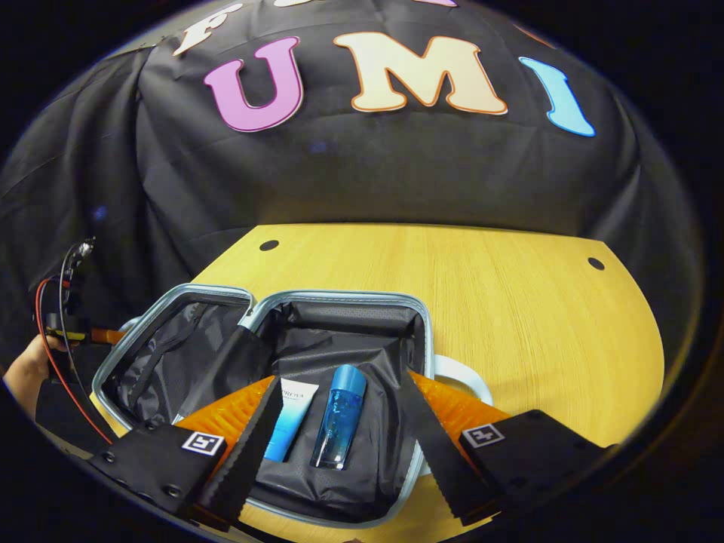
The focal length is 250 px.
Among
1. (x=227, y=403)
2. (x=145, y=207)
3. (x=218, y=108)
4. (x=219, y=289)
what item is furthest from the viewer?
(x=145, y=207)

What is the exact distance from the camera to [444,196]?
22.20 inches

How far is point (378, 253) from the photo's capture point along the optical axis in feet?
1.734

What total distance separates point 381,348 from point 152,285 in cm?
83.2

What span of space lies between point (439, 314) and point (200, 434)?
0.369 meters

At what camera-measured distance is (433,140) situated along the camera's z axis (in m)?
0.475

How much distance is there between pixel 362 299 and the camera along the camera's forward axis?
0.316m

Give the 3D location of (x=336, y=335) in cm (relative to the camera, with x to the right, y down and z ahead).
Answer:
(-3.6, 10.7, 34.0)

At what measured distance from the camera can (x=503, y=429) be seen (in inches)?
2.46

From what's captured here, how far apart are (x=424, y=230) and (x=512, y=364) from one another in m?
0.427

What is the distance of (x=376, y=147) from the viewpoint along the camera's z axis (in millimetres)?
487

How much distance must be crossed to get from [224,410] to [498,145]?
701mm

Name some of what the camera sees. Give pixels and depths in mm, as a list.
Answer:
- bottle (338, 415): 225 mm
- tube (291, 422): 226 mm
- suitcase (277, 332): 340 mm
- worktop (504, 302): 381 mm

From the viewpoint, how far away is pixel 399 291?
0.426 meters

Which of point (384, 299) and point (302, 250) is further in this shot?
point (302, 250)

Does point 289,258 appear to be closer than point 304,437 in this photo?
No

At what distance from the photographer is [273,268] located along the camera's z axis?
1.698 ft

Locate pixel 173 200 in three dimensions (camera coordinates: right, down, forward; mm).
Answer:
(-620, -280, 593)
